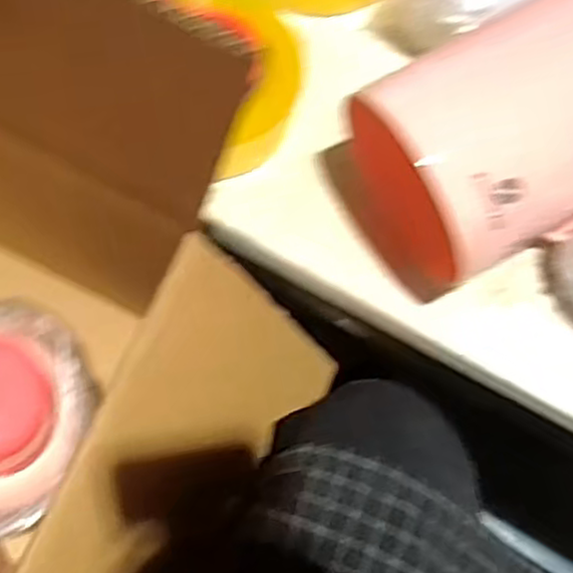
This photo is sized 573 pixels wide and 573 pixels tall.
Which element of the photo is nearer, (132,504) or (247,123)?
(132,504)

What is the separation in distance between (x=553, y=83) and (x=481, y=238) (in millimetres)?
101

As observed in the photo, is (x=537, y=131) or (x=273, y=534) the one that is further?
(x=537, y=131)

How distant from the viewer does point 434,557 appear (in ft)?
1.364

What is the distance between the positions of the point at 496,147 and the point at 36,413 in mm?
328

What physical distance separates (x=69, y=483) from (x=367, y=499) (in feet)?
0.564

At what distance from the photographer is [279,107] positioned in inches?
20.02

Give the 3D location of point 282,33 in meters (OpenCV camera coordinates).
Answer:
(-0.003, -0.173, 0.500)

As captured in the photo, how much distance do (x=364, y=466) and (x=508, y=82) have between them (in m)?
0.246

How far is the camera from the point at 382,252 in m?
0.506

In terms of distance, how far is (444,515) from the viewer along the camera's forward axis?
42.5 cm

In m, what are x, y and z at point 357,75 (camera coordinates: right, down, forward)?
(0.057, -0.171, 0.598)

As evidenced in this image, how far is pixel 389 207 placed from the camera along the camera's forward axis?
1.614 ft

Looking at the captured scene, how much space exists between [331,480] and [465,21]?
315 millimetres

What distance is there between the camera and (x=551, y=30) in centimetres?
44.4

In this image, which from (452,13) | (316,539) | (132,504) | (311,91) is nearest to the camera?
(316,539)

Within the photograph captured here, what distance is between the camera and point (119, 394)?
444mm

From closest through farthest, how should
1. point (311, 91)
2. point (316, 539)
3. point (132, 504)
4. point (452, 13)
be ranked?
point (316, 539) < point (132, 504) < point (452, 13) < point (311, 91)

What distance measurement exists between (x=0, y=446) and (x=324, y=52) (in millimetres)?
384

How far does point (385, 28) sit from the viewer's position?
0.576 metres

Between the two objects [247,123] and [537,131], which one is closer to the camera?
[537,131]

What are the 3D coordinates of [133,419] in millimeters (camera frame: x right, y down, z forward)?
(-94, 82, 448)

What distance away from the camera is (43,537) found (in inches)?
16.33
